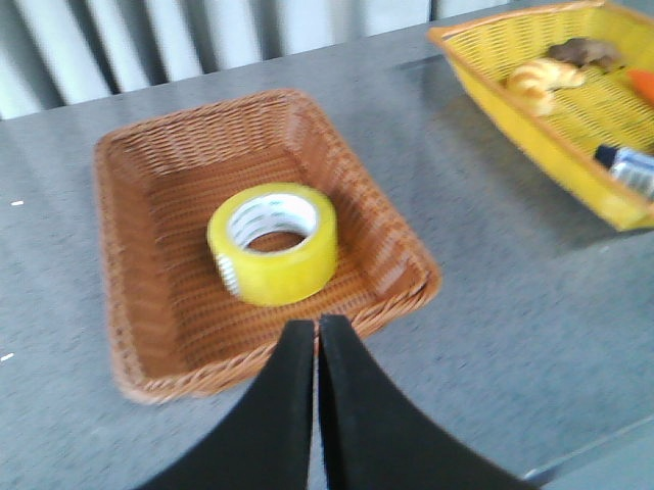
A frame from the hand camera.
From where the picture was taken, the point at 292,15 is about 754 mm away.
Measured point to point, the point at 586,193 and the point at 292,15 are 493 mm apart.
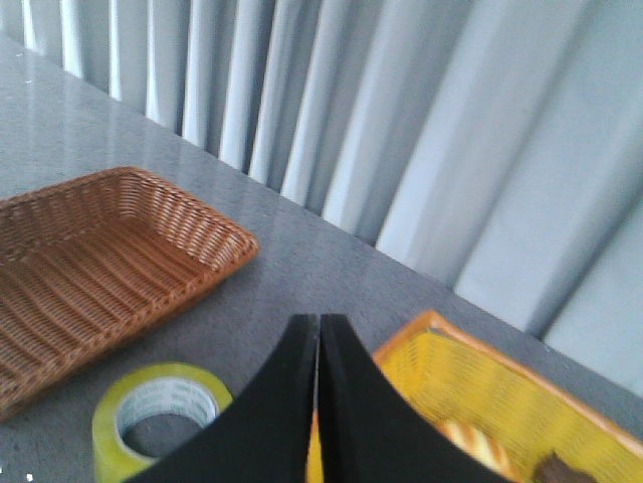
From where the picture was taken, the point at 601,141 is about 537 mm away.
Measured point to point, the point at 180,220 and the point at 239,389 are 240 mm apart.
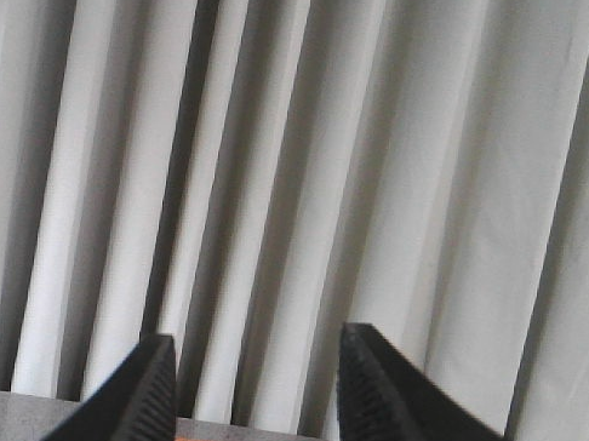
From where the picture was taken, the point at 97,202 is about 763 mm away.
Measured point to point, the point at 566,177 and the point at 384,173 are 230 mm apart.
